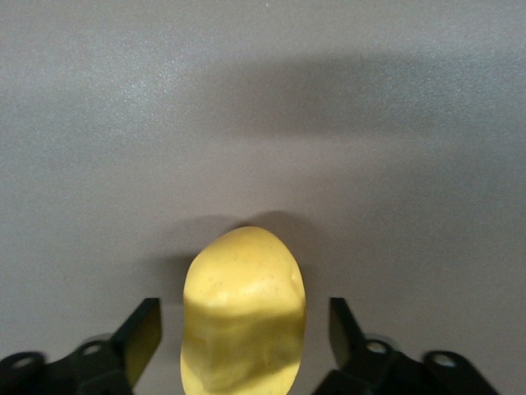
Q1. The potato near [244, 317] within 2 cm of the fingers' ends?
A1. no

